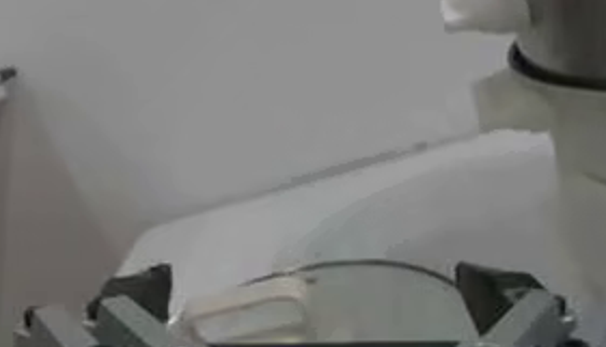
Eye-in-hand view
point (186, 149) depth estimate:
78.7 cm
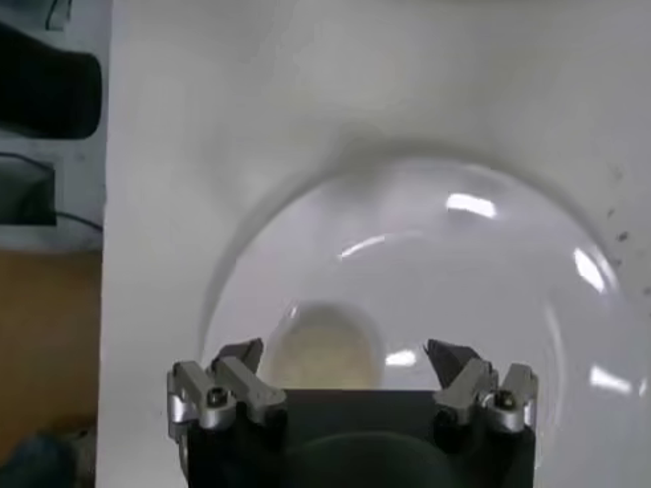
the bun at pixel (324, 349) depth estimate:
31.5 cm
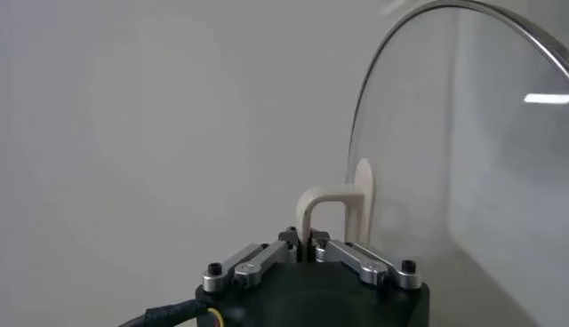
point (50, 83) depth estimate:
59.6 cm
